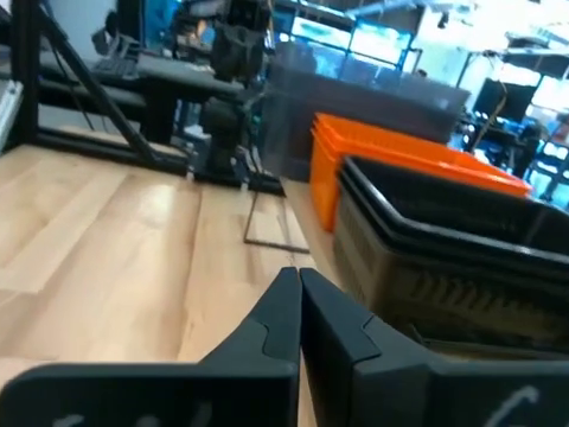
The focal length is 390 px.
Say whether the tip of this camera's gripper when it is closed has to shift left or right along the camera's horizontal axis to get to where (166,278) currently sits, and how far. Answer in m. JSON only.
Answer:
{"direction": "left", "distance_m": 0.142}

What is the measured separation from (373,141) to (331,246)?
0.477 ft

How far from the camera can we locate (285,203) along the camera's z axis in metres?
0.751

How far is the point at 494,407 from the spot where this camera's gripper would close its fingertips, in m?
0.074

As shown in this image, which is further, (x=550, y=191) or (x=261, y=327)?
(x=550, y=191)

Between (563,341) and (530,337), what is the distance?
17 millimetres

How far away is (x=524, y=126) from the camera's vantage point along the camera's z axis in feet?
13.962

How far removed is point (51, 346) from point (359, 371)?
0.337 meters

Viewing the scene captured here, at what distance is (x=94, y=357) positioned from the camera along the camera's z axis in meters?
0.312

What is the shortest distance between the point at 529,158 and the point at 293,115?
4.683 m

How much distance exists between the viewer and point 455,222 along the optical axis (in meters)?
0.267

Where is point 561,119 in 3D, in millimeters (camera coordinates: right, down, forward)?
(3138, -1070, 4489)

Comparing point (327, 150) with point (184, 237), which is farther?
point (184, 237)

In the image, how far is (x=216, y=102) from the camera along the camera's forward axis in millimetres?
724

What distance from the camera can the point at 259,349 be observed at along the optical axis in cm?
6.2

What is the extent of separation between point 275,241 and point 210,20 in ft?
1.097

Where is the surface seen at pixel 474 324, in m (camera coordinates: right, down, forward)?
(0.084, 0.049, 0.173)

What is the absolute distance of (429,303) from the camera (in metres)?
0.167

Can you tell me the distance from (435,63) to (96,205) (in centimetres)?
525.7

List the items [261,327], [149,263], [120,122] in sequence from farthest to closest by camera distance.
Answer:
[120,122], [149,263], [261,327]

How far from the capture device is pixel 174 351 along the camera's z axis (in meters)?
0.343

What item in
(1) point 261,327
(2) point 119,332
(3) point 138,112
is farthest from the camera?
(3) point 138,112

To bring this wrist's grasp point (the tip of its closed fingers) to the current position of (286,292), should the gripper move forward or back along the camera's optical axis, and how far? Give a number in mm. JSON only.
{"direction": "back", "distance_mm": 22}

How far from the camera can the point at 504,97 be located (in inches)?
166.00

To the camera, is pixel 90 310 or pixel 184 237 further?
pixel 184 237

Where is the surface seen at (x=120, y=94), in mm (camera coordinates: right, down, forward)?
(-441, -319, 1007)

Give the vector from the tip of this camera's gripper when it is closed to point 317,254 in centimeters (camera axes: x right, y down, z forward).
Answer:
(1.7, 0.9, 15.9)
